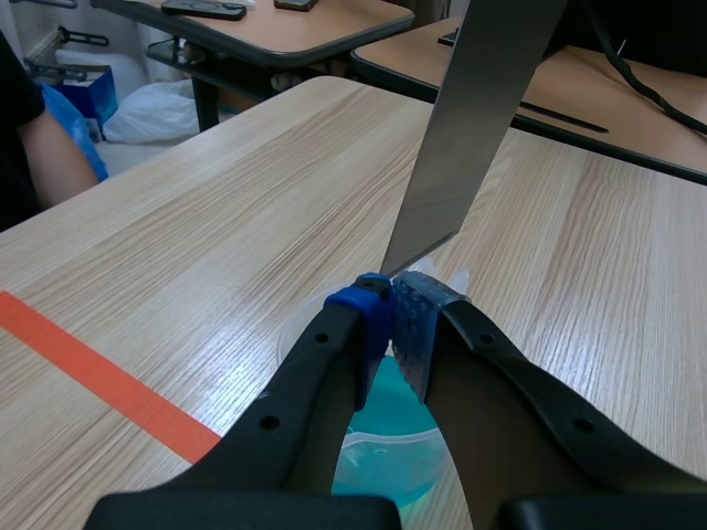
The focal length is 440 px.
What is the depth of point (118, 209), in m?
0.388
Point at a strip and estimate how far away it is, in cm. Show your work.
Pixel: (162, 420)
Edges: (92, 391), (112, 362)
Span in pixels = sqrt((112 - 92)^2 + (391 - 362)^2) = 35 px
True span: about 2.0 cm
Depth = focal length * true span / span in pixels = 440 * 2.0 / 35 = 25.1 cm
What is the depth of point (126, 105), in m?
1.752
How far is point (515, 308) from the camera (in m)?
0.338
